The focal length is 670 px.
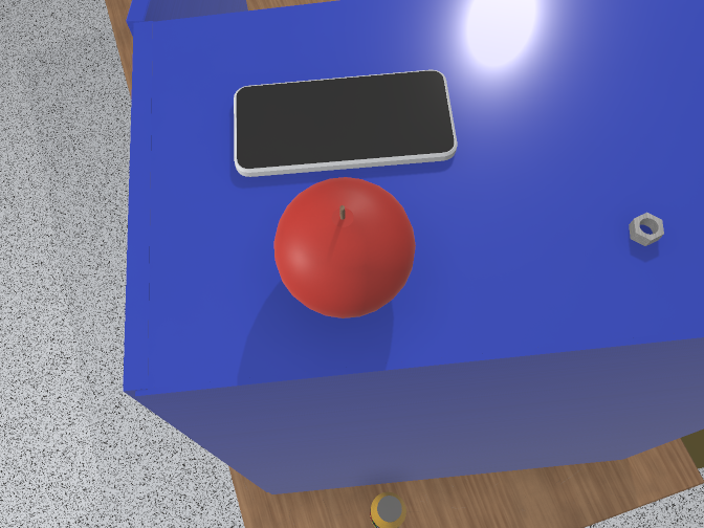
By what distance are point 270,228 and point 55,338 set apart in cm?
167.4

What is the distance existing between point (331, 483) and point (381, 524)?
0.286ft

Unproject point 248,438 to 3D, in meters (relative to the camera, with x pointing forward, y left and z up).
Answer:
(0.525, 0.082, -0.138)

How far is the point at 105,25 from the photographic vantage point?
2.33m

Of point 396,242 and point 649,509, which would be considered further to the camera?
point 649,509

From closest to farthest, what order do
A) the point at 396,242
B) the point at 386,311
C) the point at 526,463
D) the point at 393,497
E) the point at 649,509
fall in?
1. the point at 396,242
2. the point at 386,311
3. the point at 393,497
4. the point at 526,463
5. the point at 649,509

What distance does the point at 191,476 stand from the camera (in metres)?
1.71

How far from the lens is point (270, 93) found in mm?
444

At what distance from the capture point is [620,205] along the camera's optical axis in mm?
415

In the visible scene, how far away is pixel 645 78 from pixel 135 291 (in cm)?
35.8

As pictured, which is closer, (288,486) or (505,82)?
(505,82)

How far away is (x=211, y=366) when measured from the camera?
0.38 metres

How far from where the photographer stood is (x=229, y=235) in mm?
411

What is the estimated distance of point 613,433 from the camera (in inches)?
27.76

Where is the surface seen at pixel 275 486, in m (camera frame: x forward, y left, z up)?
(0.859, 0.100, -0.288)

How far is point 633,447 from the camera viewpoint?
2.775 feet

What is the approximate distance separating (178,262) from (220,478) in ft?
4.71
